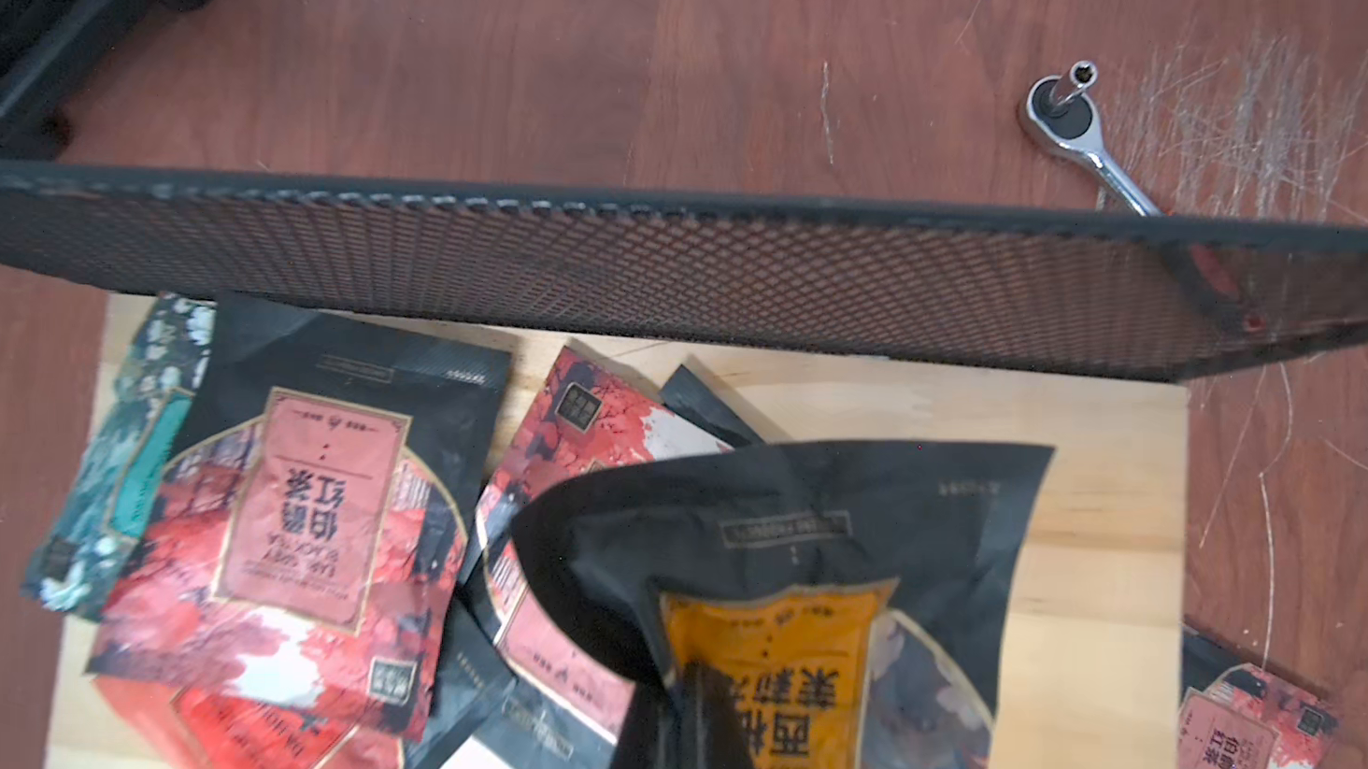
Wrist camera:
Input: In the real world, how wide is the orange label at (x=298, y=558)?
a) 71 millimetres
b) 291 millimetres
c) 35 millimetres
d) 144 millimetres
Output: c
